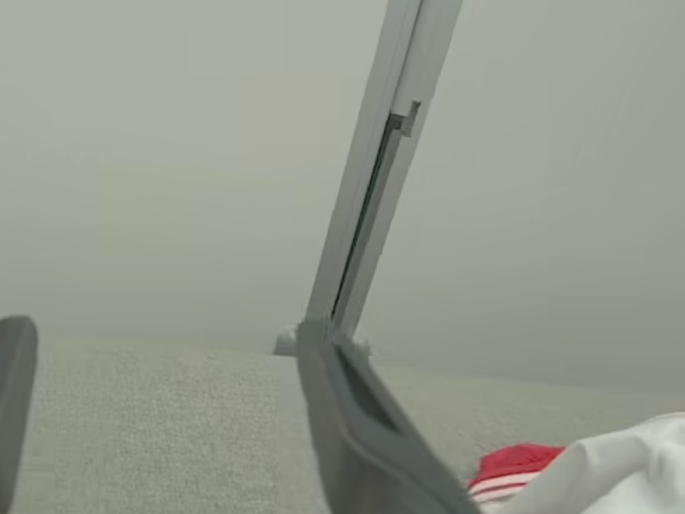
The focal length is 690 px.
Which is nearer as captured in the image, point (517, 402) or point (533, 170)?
point (517, 402)

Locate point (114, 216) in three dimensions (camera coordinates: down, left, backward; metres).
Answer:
(-0.043, 0.231, -0.677)

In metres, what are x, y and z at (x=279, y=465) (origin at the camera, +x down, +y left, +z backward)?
(0.105, 0.031, -0.342)

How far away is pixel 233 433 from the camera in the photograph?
359 millimetres

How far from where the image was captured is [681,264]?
0.862m

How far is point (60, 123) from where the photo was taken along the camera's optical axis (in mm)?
629

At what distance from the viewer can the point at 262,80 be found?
2.183 ft

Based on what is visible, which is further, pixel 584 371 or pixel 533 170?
pixel 584 371

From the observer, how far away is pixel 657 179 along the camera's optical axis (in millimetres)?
812

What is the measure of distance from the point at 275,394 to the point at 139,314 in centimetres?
36.3

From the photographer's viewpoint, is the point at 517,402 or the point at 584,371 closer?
the point at 517,402

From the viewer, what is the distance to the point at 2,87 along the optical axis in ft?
1.974

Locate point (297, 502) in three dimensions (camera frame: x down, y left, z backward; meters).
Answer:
(0.114, 0.020, -0.318)

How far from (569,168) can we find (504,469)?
0.498 metres

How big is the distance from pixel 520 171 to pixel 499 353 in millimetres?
224

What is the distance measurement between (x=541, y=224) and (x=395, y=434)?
0.752m

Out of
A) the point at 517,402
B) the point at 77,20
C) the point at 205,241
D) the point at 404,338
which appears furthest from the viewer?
the point at 404,338

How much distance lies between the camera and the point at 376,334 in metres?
0.817

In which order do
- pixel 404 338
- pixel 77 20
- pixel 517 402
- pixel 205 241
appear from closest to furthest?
pixel 517 402 → pixel 77 20 → pixel 205 241 → pixel 404 338

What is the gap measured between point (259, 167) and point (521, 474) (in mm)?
436

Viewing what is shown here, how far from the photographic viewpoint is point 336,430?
0.084 meters

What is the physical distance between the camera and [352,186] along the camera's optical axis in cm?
73.7

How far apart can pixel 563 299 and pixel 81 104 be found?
575 mm
